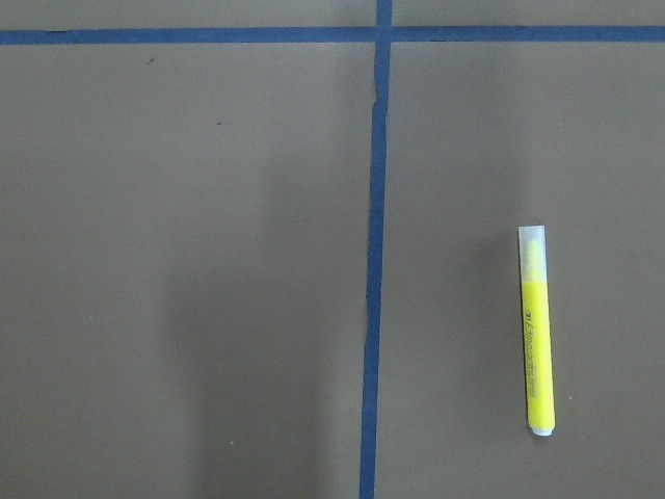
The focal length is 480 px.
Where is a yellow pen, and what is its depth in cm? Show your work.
Position in the image: (532, 236)
Endpoints: (530, 227), (542, 435)
Span in pixels = √((542 - 530)² + (435 - 227)²) = 208 px
Actual span ≈ 13.3 cm
Distance from the camera = focal length × actual span / span in pixels = 480 × 13.3 / 208 = 30.7 cm
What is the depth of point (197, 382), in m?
0.333
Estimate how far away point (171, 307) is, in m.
0.334
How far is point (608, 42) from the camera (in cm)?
30.8
